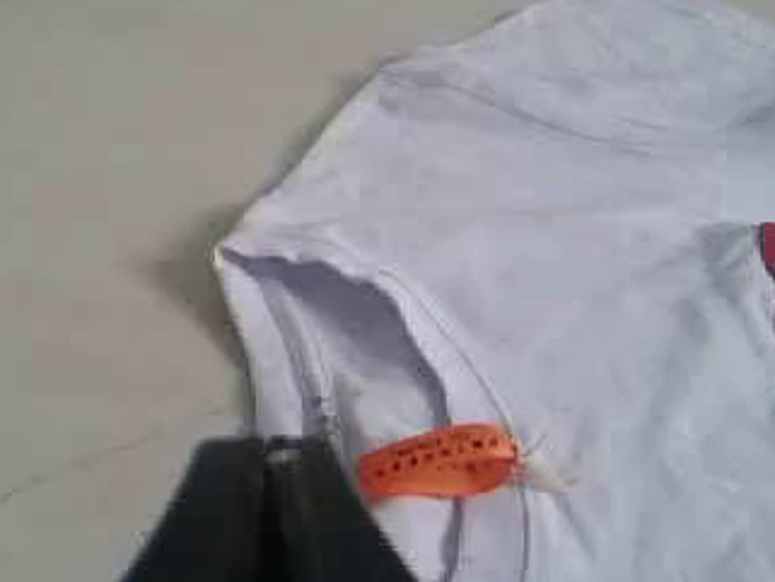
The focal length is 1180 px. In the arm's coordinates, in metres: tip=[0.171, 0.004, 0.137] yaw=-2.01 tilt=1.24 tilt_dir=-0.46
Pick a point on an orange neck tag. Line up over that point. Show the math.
Orange neck tag: at (438, 460)
Where the gripper would land: below the image
Offset right in the image ~ 0.061 m
Offset up in the image ~ 0.143 m
Image right, in the arm's axes = (cos(yaw), sin(yaw)) = (cos(-2.01), sin(-2.01)) = (-0.425, -0.905)
Image up, in the arm's axes = (-sin(yaw), cos(yaw)) = (0.905, -0.425)
Move = offset right * image right + offset up * image up = 0.061 * (-0.425, -0.905) + 0.143 * (0.905, -0.425) = (0.103, -0.116) m
Target = tip + move = (0.171, 0.004) + (0.103, -0.116) = (0.274, -0.112) m
Distance to move = sqrt(0.103**2 + (-0.116)**2) = 0.155 m
Lined up before moving (within 0.02 m)? 0.155 >= 0.02, so no
